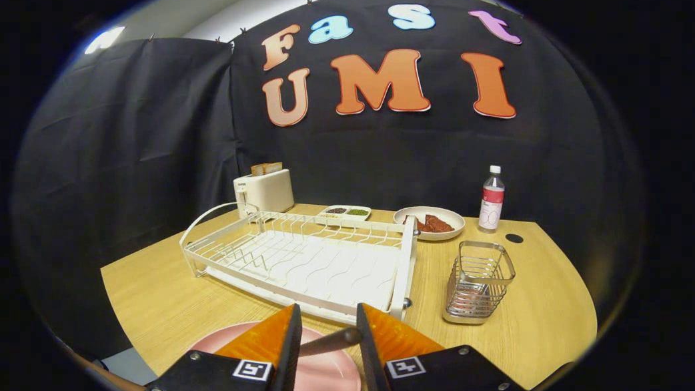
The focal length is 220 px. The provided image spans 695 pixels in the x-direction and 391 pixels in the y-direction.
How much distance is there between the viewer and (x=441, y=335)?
0.193 meters

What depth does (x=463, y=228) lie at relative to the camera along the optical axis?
488mm

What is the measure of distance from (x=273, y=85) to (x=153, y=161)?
2.226ft

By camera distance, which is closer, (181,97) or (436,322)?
(436,322)

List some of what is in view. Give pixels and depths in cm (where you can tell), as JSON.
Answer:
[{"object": "pink plate", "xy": [325, 389]}, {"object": "table", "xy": [159, 302], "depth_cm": 21.9}, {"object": "spoon", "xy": [329, 342]}]

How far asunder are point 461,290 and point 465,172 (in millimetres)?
535

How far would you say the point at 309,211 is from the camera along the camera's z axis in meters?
0.733

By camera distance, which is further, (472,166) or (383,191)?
(383,191)

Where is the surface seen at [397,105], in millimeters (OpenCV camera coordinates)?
(175, -358, 680)

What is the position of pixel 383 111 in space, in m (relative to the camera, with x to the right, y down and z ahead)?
(0.129, -0.337, 0.707)

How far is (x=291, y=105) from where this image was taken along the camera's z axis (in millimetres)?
851

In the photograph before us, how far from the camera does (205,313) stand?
0.723 feet

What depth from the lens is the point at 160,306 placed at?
210 millimetres

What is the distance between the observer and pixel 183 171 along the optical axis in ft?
2.629

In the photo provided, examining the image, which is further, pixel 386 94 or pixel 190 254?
pixel 386 94

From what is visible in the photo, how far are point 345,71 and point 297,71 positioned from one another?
0.761 feet

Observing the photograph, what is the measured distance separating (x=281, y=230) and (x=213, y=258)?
204 millimetres

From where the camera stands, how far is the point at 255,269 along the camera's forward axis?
0.352 meters
